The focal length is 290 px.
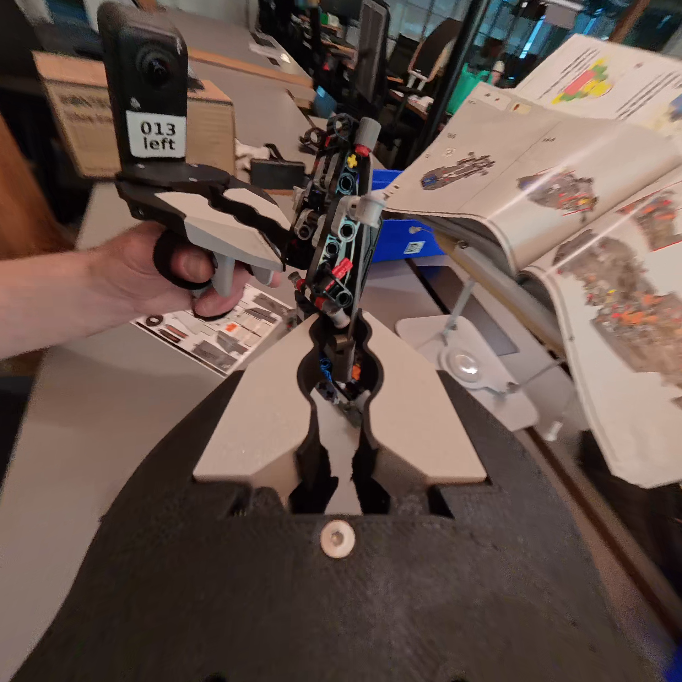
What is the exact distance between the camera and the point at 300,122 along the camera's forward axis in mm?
1076

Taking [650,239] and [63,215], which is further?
[63,215]

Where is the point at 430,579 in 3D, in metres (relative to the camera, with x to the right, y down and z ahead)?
(0.014, 0.037, 0.045)

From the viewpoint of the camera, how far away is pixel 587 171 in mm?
286

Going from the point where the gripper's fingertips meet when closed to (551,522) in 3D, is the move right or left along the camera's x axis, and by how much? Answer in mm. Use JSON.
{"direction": "right", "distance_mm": 40}

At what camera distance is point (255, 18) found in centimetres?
480.9

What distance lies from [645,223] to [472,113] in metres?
0.265

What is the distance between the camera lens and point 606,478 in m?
0.374

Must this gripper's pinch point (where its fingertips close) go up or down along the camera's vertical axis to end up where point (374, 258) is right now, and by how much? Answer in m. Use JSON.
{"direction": "up", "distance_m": 0.154}

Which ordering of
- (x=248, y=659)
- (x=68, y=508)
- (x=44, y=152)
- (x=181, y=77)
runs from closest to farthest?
(x=248, y=659), (x=181, y=77), (x=68, y=508), (x=44, y=152)

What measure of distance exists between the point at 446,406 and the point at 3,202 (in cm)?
76.9

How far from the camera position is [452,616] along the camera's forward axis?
0.135 feet

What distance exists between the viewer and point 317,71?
3619mm

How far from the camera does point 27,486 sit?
24.7 centimetres

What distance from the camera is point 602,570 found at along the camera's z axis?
32.3 centimetres

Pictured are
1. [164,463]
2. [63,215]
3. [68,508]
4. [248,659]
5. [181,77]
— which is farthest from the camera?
[63,215]

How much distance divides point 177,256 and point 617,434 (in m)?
0.390

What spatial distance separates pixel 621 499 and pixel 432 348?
300 millimetres

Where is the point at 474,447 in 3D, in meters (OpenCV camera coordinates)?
(0.032, 0.026, 0.070)

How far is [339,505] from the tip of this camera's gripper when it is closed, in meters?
0.237

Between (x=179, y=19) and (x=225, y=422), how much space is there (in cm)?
270.8

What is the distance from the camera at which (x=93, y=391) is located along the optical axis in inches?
12.15

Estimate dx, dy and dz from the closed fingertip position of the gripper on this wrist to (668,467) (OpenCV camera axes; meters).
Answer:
(0.281, 0.124, 0.094)

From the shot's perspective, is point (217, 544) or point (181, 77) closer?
point (217, 544)

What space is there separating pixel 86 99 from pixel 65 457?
55.0 cm

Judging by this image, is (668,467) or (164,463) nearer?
(164,463)

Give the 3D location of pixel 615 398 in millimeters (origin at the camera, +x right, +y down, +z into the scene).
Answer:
(248, 52, 259)
